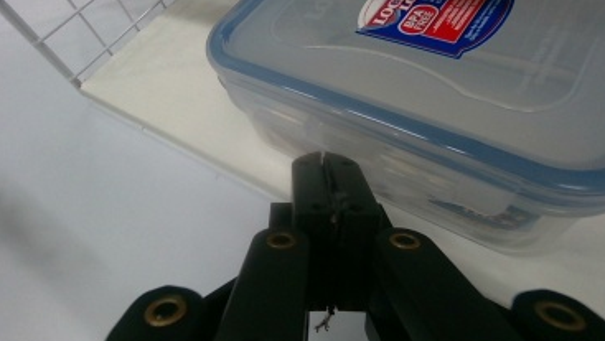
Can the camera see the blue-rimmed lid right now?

Yes.

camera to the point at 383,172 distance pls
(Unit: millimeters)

About 96mm from the camera.

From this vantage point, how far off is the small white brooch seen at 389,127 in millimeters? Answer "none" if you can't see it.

none

